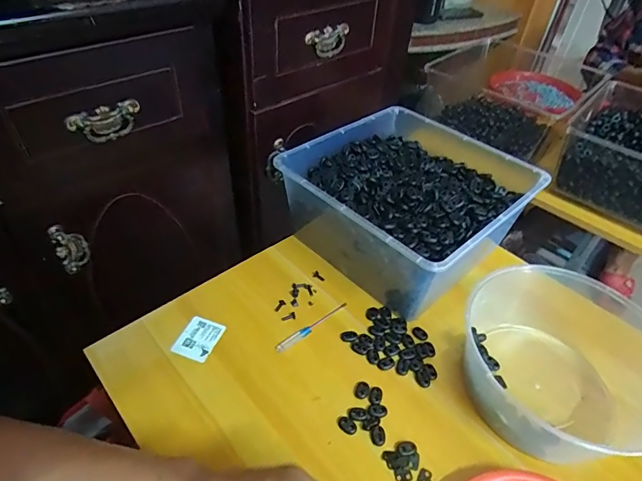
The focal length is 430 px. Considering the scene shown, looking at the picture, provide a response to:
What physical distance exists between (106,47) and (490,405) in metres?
0.596

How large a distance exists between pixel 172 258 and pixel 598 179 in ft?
2.517

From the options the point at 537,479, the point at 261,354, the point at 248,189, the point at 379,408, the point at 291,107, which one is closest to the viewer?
the point at 537,479

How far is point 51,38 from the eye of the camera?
1.429 ft

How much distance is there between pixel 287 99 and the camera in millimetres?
702

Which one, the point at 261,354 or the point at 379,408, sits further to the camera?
the point at 261,354

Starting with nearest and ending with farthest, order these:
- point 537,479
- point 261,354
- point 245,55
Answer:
point 537,479 < point 261,354 < point 245,55

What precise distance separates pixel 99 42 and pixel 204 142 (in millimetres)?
220

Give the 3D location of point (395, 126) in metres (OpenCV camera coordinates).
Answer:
(0.138, -0.212, 0.789)

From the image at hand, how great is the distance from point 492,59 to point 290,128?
46.60 inches

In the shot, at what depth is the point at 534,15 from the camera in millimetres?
1556

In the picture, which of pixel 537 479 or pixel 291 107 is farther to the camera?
pixel 291 107

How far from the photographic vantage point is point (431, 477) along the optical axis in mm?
448

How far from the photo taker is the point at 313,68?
70.2 cm

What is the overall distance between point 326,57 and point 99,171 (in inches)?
15.64

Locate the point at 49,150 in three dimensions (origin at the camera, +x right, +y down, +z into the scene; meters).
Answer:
(-0.324, -0.108, 0.507)

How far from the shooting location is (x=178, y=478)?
12.53 inches

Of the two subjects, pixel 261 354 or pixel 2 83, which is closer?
pixel 2 83

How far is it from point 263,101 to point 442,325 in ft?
1.424

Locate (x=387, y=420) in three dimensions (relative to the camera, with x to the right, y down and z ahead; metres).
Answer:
(0.076, 0.206, 0.485)

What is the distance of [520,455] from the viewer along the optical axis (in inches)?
18.46

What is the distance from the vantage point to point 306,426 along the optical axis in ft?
1.582

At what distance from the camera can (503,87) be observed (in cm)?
126.5
